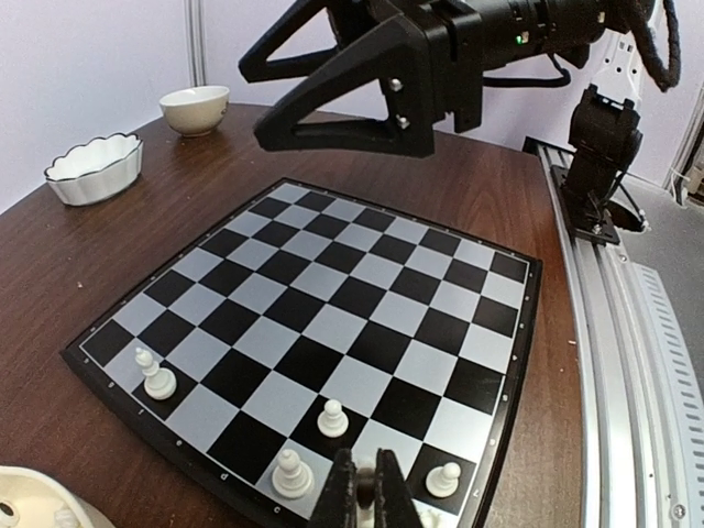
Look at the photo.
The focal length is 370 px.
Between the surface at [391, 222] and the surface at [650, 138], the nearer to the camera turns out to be the surface at [391, 222].
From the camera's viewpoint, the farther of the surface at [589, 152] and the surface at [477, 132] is the surface at [477, 132].
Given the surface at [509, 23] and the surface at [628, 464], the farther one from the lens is the surface at [628, 464].
